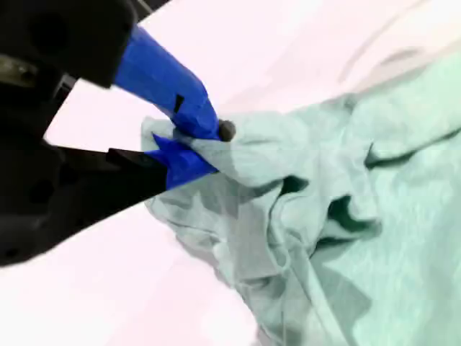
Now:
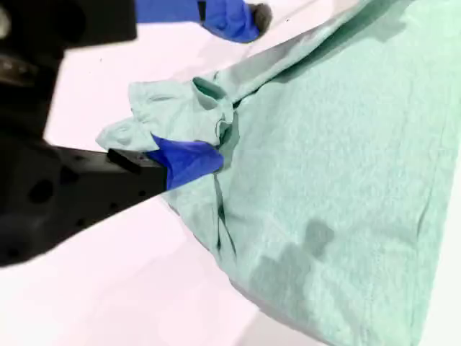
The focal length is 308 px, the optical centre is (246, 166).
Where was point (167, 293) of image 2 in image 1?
out of view
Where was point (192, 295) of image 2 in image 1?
out of view
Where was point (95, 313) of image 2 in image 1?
out of view
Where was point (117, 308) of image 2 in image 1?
out of view
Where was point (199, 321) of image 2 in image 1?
out of view
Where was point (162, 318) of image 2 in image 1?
out of view
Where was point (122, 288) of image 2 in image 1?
out of view
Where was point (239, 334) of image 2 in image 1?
out of view
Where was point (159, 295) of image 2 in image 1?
out of view
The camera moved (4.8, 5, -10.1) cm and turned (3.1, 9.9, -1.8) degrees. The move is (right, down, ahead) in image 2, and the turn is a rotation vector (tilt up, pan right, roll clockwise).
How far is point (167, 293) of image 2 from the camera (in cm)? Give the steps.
In image 1: out of view, so can't triangulate
Depth by eye ≈ 19.6 cm
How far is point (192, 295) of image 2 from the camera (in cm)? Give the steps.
In image 1: out of view, so can't triangulate
Depth by eye ≈ 18.5 cm
